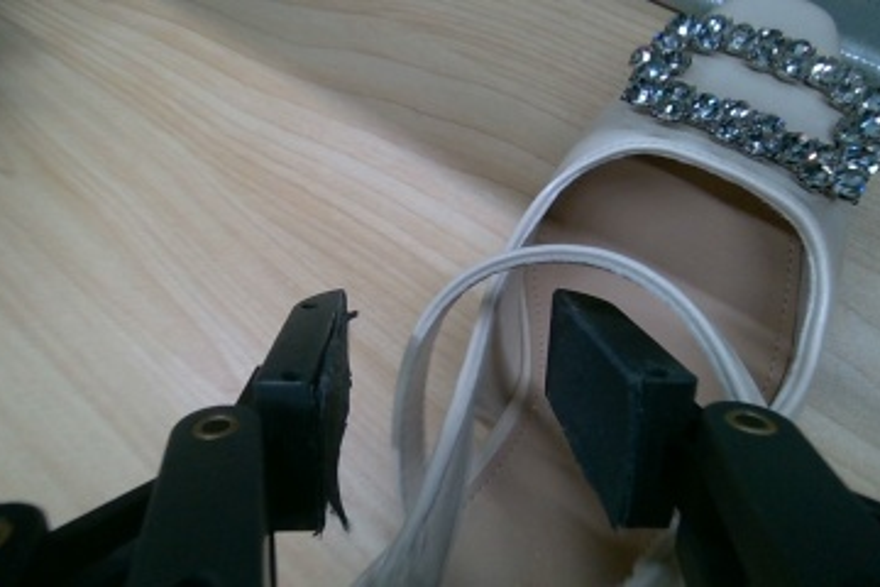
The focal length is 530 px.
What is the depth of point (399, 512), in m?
0.15
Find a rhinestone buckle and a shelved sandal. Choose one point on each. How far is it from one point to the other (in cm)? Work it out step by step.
Rhinestone buckle: at (834, 165), depth ≈ 12.8 cm
Shelved sandal: at (693, 206), depth ≈ 15.8 cm
Offset in the image plane ≈ 1.9 cm
Depth offset = 15.8 − 12.8 = 3.0 cm
Total distance = √(offset in the image plane² + depth offset²) = √(1.9² + 3.0²) = 3.6 cm
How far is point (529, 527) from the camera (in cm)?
14.7
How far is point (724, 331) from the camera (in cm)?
14.7
